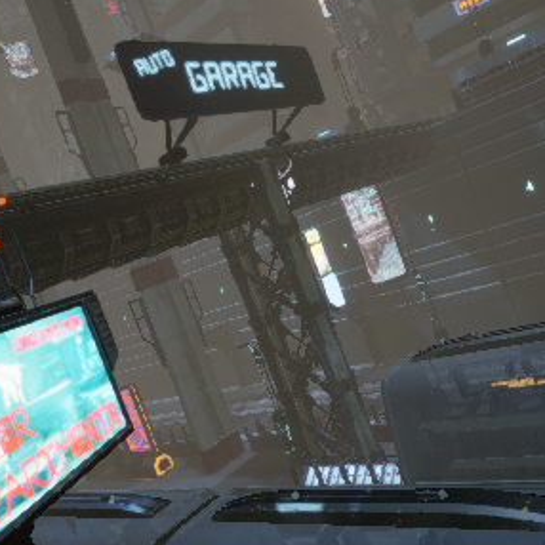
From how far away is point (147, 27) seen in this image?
46.7 metres

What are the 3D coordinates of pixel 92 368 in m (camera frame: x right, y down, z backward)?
(-1.73, 0.93, -6.30)

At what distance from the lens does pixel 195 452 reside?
33.1 m

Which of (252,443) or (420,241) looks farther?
(420,241)

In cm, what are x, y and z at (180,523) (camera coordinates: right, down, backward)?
(-169, 481, -1230)

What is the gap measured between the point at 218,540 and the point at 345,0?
134 feet

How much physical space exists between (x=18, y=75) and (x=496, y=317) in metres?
69.6

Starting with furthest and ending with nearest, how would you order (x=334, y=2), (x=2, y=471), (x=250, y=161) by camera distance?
(x=334, y=2) → (x=250, y=161) → (x=2, y=471)

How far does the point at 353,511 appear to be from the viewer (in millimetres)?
8995

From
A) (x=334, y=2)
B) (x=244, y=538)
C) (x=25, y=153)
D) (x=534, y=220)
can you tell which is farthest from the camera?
(x=25, y=153)

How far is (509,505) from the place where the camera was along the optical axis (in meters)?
7.43

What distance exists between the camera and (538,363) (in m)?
26.2

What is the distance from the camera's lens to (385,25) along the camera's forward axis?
43264 mm

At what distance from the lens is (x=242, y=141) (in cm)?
5465

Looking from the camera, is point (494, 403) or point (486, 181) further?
point (486, 181)

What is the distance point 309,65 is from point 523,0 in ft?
73.3

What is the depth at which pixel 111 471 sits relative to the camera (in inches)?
1451

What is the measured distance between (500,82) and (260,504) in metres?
24.6

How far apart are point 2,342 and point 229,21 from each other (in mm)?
53399

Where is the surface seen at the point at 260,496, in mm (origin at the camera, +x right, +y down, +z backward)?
(-140, 3838, -10809)

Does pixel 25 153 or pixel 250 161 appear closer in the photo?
pixel 250 161

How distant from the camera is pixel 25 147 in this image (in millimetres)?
82558

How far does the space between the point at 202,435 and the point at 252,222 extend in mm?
11889
